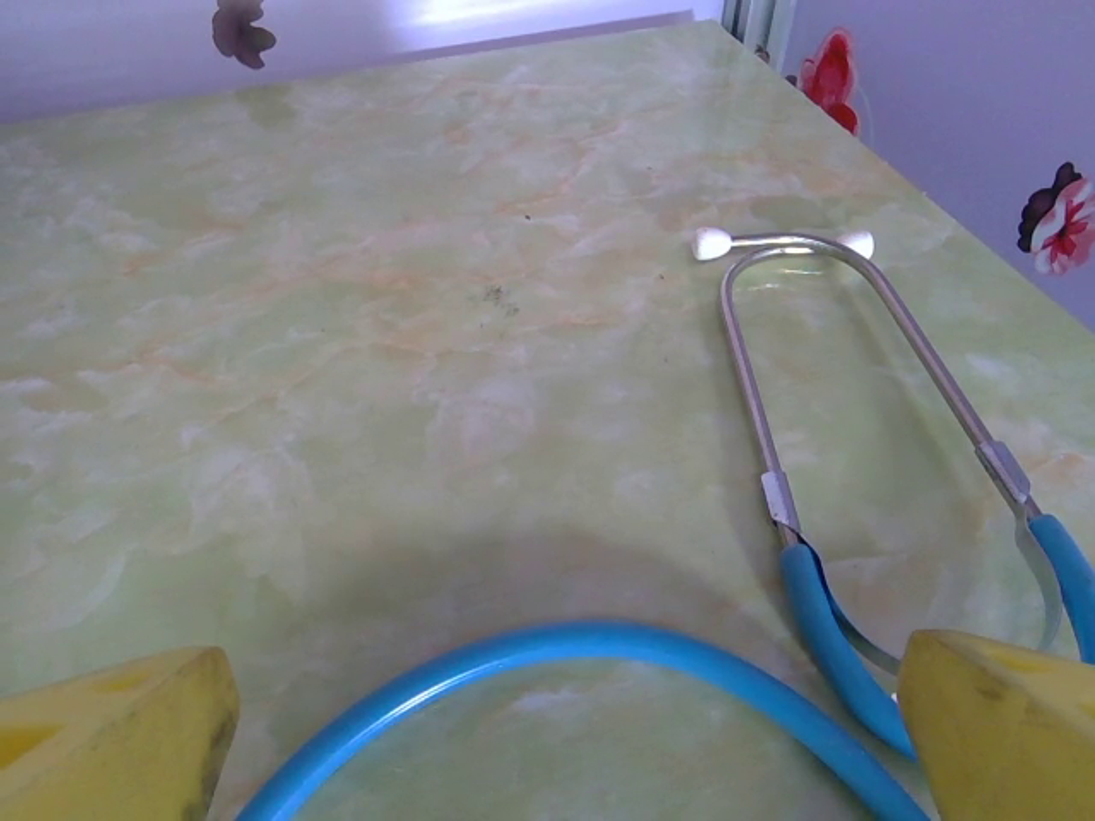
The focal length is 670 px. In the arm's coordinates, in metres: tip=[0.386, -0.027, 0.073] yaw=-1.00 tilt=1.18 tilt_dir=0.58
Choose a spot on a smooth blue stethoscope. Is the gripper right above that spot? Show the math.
Smooth blue stethoscope: at (567, 645)
Going straight down, the gripper lands at: (574, 790)
Offset right in the picture ≈ -0.001 m
Offset up in the picture ≈ 0.028 m
Picture right, in the arm's axes = (cos(yaw), sin(yaw)) = (cos(-1.00), sin(-1.00)) = (0.540, -0.841)
Picture up, in the arm's axes = (-sin(yaw), cos(yaw)) = (0.841, 0.540)
Move = offset right × picture right + offset up × picture up = -0.001 × (0.540, -0.841) + 0.028 × (0.841, 0.540) = (0.023, 0.016) m
Goal = tip + move = (0.386, -0.027) + (0.023, 0.016) = (0.409, -0.011) m
Length of the move = √(0.023² + 0.016²) = 0.028 m
Lined up (within 0.02 m)? 0.028 ≥ 0.02, so no
